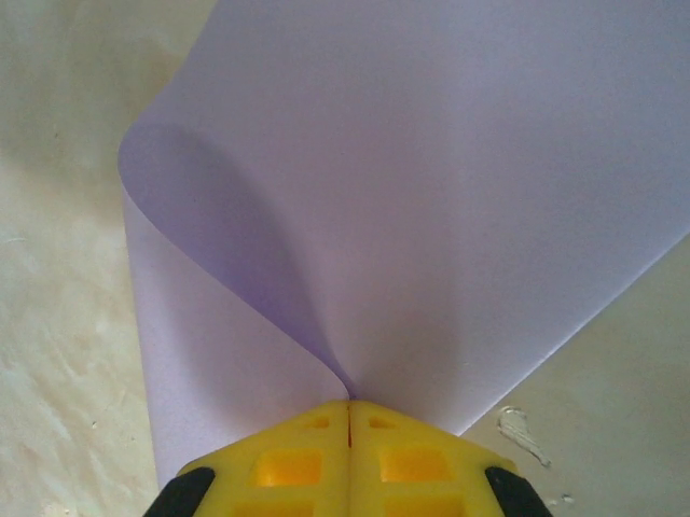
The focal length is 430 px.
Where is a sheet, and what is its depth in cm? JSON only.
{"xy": [431, 194], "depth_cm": 7.9}
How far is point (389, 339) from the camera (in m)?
0.087
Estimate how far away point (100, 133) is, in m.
0.112
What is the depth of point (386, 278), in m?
0.085
